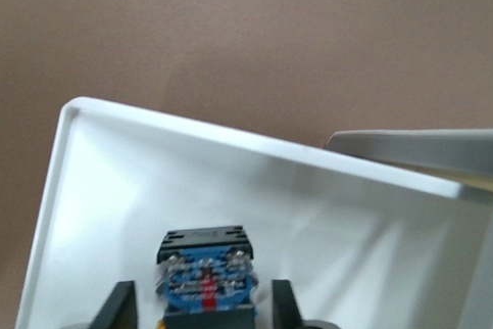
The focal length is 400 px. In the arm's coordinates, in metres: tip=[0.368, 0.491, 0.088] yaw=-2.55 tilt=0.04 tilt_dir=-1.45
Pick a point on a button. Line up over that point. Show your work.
Button: at (206, 289)
Going straight down, the gripper lands at: (202, 296)
Offset right in the picture ≈ 0.002 m
Offset up in the picture ≈ 0.012 m
Picture right, in the arm's axes = (cos(yaw), sin(yaw)) = (cos(-2.55), sin(-2.55)) = (-0.830, -0.558)
Picture up, in the arm's axes = (-sin(yaw), cos(yaw)) = (0.558, -0.830)
Move = offset right * picture right + offset up * picture up = 0.002 * (-0.830, -0.558) + 0.012 * (0.558, -0.830) = (0.005, -0.011) m
New position = tip + move = (0.368, 0.491) + (0.005, -0.011) = (0.373, 0.480) m
Length of the move = sqrt(0.005^2 + (-0.011)^2) = 0.012 m
Already lined up (within 0.02 m)? 0.012 < 0.02, so yes
